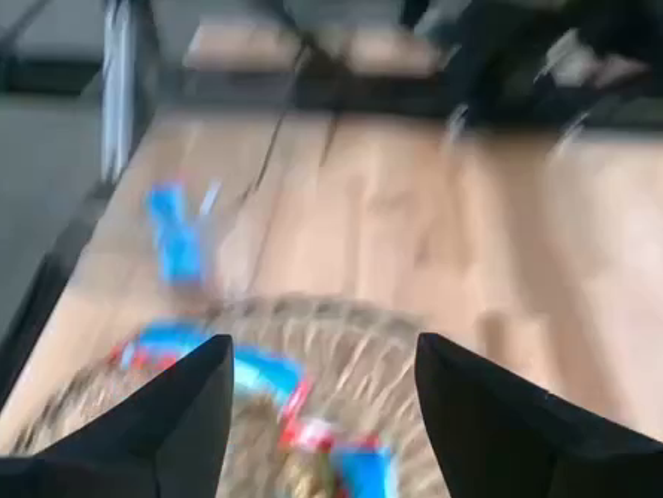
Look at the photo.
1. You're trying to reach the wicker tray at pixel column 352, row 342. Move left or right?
right
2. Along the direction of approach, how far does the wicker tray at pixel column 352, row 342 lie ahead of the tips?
roughly 20.3 centimeters
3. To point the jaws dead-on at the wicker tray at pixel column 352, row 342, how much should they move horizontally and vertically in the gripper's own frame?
right: 4.1 centimeters, then down: 11.1 centimeters
